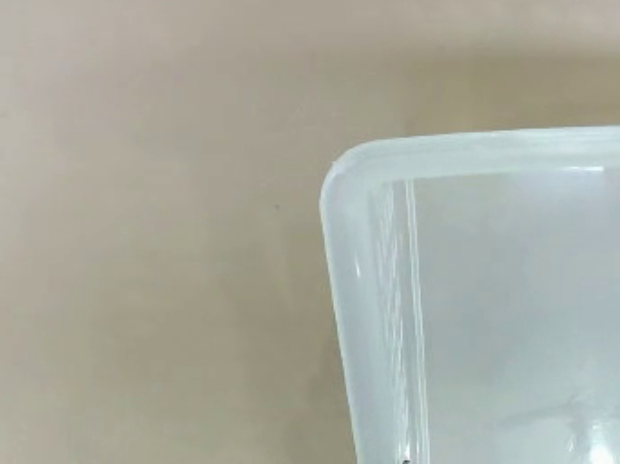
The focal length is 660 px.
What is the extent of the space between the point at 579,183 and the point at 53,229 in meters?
0.172

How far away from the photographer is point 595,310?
18.9cm

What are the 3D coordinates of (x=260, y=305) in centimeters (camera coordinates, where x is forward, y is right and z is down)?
(21.1, -1.6, 2.3)

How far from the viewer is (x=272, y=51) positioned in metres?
0.188

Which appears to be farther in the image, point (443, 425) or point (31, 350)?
point (31, 350)

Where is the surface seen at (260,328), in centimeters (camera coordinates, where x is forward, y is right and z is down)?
(21.3, -1.7, 3.1)

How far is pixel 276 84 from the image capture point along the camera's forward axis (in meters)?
0.190

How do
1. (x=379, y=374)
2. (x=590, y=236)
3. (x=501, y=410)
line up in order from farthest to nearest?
(x=501, y=410) → (x=590, y=236) → (x=379, y=374)

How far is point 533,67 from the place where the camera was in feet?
0.573

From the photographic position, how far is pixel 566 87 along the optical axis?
17.5cm

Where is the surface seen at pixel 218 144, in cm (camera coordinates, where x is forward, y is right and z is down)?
(19.9, -2.8, -2.7)

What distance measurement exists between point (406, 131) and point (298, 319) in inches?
2.73

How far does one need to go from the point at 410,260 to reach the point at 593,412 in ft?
0.270

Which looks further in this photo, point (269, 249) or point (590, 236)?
point (269, 249)

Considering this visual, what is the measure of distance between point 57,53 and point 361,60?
99 millimetres

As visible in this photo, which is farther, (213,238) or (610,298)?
(213,238)

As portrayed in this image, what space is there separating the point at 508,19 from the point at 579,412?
12.7 cm

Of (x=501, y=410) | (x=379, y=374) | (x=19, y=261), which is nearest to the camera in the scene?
(x=379, y=374)

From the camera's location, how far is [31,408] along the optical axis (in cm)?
24.5

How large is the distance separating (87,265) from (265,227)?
0.219 ft

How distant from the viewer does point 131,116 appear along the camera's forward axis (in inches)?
7.93

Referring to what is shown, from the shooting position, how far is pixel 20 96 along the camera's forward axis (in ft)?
0.680

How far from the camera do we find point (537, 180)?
0.588 ft
